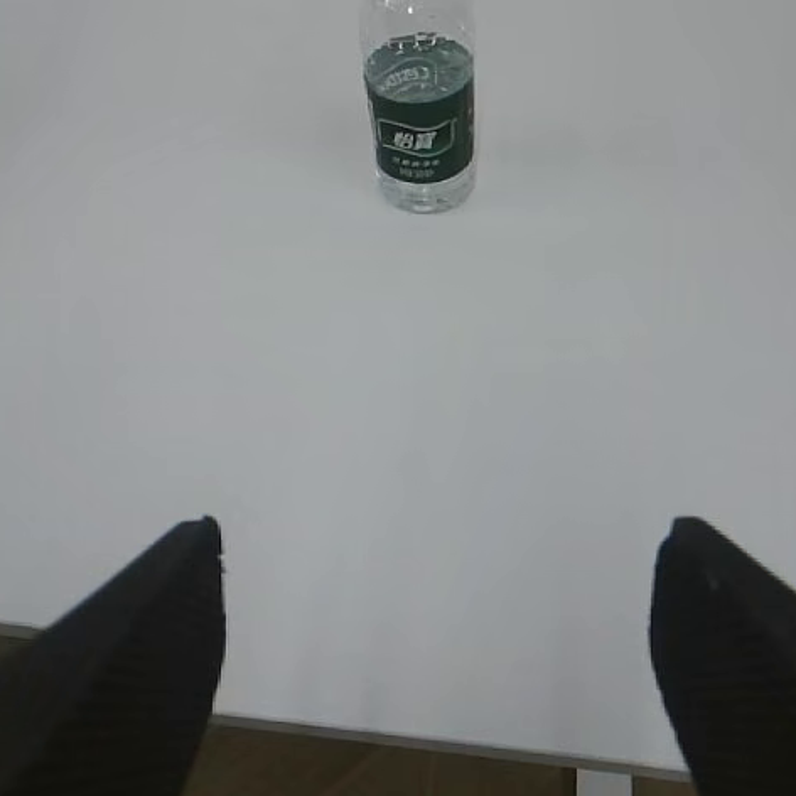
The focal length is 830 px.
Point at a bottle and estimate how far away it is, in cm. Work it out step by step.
Position in the image: (415, 41)
Edges: (370, 106), (473, 105)
Apparent span = sqrt((473 - 370)**2 + (106 - 105)**2) = 103 px
Physical span ~ 5.5 cm
Depth = focal length * physical span / apparent span = 830 * 5.5 / 103 = 44.3 cm
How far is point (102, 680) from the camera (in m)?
0.081
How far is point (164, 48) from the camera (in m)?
0.585
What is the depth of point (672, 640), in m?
0.111
